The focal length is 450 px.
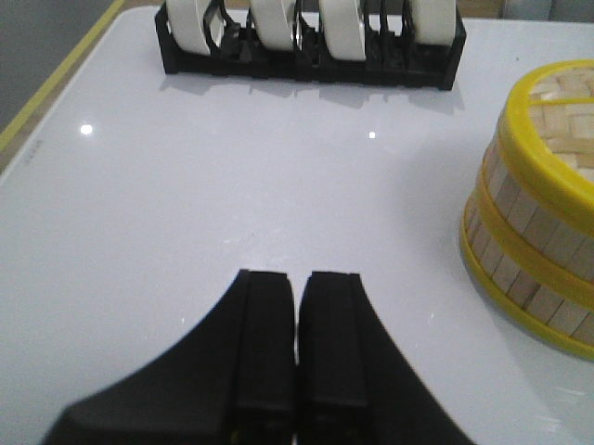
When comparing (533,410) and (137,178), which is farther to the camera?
(137,178)

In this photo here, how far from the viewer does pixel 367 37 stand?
676mm

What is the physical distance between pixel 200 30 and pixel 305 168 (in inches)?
10.02

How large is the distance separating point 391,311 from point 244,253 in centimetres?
14.4

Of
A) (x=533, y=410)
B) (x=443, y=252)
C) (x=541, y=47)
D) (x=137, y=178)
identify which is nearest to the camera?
(x=533, y=410)

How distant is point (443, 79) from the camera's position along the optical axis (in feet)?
2.038

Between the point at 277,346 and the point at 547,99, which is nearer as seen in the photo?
the point at 277,346

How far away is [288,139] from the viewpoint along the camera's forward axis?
55.5 cm

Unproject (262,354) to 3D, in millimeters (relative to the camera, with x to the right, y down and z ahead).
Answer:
(-7, 28, 85)

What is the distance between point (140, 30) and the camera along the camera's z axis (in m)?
0.745

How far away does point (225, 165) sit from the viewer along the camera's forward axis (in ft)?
1.701

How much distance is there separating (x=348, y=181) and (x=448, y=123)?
17.6cm

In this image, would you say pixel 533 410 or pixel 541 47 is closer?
pixel 533 410

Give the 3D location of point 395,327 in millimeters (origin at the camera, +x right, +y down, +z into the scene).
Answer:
(82, 105, 380)

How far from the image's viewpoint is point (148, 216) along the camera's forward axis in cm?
46.3

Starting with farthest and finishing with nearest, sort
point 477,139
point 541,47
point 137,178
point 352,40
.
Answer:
point 541,47
point 352,40
point 477,139
point 137,178

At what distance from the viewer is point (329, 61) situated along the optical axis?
63.4cm

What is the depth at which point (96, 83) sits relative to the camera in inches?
24.97

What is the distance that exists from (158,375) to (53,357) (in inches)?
13.45

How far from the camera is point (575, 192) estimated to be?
0.295 m

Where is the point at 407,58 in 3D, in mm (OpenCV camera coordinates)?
(152, -198, 632)

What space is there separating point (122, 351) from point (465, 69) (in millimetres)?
587

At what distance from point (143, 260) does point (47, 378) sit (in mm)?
120
